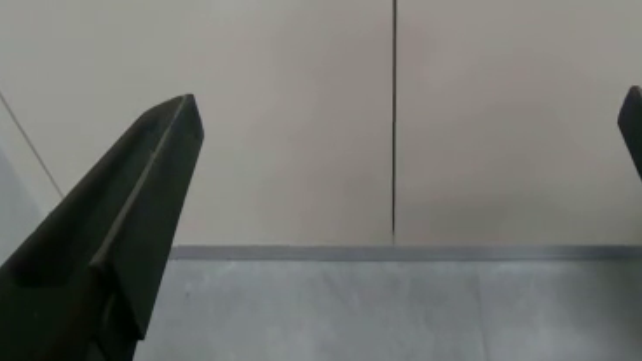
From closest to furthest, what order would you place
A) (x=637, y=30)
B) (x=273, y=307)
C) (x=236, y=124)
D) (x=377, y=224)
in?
(x=637, y=30)
(x=236, y=124)
(x=377, y=224)
(x=273, y=307)

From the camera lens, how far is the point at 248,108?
1.781 feet

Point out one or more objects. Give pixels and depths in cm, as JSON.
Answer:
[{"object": "closed cabinet doors", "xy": [382, 25], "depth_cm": 46.6}]

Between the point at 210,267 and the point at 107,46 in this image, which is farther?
the point at 210,267

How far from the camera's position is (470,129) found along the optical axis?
54.9 centimetres

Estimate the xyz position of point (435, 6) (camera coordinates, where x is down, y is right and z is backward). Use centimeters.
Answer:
(-14.3, 9.3, -44.8)

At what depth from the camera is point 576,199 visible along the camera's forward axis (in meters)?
0.619

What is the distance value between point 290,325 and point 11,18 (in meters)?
0.470

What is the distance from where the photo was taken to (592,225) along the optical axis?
2.134 feet

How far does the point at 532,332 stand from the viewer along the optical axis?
71.7cm

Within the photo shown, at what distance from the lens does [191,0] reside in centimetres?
45.9

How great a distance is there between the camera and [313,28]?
47.2cm

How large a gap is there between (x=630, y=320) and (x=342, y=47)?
1.762 feet

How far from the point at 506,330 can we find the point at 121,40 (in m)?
0.562

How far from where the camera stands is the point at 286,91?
52.4 cm

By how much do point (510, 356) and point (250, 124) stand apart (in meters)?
0.433

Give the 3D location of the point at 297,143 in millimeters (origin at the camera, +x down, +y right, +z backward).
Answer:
(-38, -24, -574)

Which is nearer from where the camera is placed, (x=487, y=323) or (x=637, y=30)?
(x=637, y=30)
